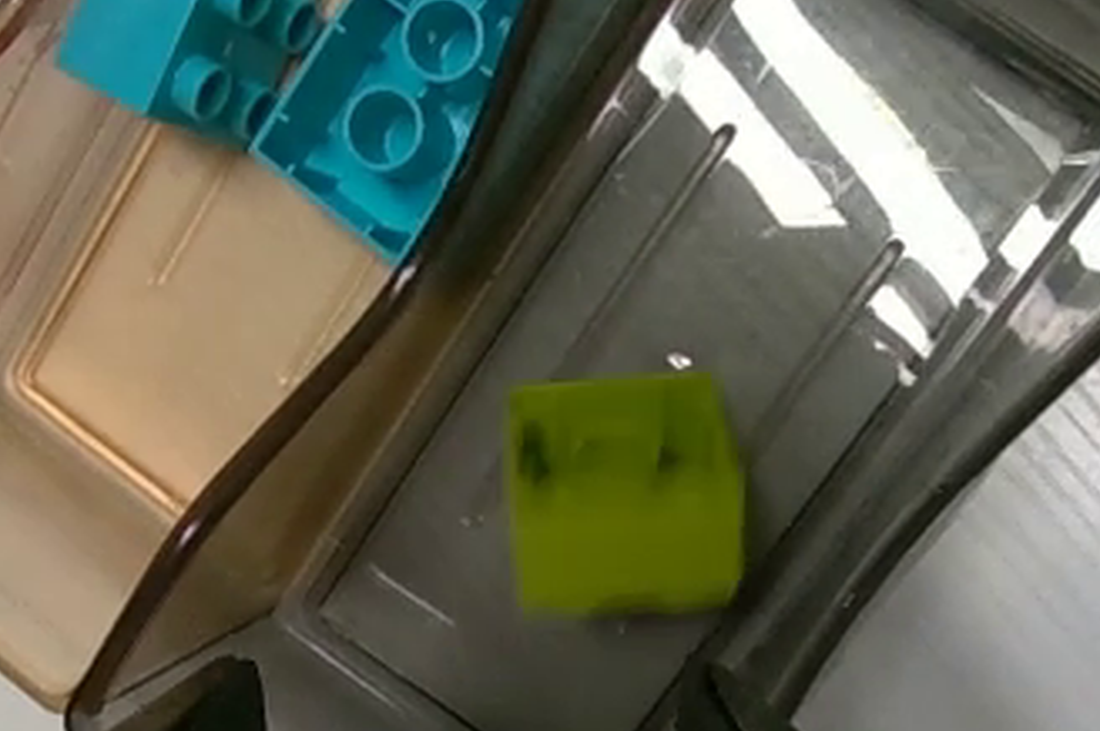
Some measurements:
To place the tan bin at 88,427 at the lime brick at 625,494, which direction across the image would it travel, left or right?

right

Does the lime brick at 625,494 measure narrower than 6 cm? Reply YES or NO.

YES

